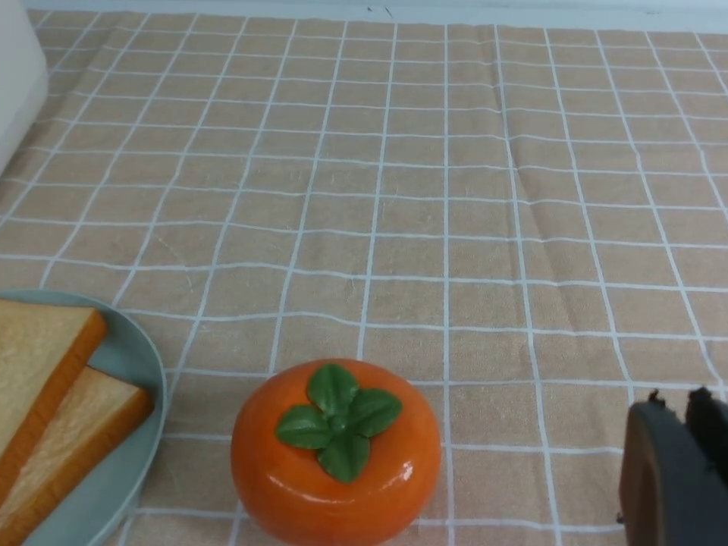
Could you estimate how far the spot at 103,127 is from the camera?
55.4 centimeters
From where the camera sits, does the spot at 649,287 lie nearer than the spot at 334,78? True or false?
true
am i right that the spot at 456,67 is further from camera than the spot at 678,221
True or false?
true
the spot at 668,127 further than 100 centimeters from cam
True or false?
false
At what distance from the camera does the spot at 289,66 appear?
62.1 centimeters
